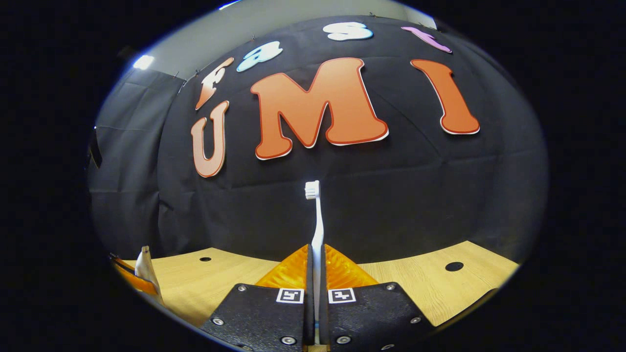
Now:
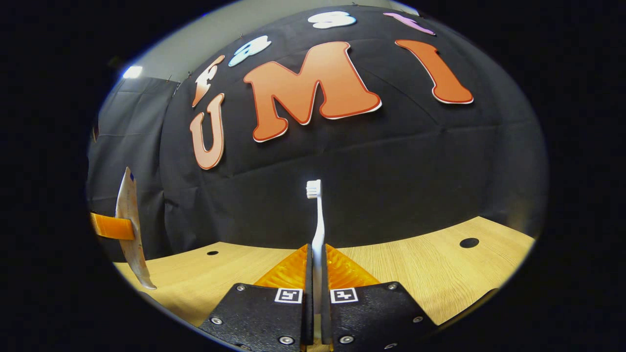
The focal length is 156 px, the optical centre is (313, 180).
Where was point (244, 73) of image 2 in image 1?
[252, 82]
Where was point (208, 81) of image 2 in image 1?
[214, 84]
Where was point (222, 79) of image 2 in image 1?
[228, 84]
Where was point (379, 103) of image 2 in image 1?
[386, 133]
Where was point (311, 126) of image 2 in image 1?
[315, 150]
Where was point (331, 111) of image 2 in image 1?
[337, 137]
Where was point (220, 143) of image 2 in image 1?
[221, 153]
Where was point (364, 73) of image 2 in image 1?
[375, 97]
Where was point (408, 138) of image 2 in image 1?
[408, 169]
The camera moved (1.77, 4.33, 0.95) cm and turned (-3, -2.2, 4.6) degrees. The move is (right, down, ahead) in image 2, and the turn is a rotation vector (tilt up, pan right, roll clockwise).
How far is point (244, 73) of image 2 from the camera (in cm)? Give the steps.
Match in image 1: (252, 82)
Lens distortion: too large to triangulate
Estimated depth ≈ 39.9 cm
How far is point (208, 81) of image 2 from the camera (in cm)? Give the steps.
Match in image 1: (214, 84)
Lens distortion: too large to triangulate
Estimated depth ≈ 45.0 cm
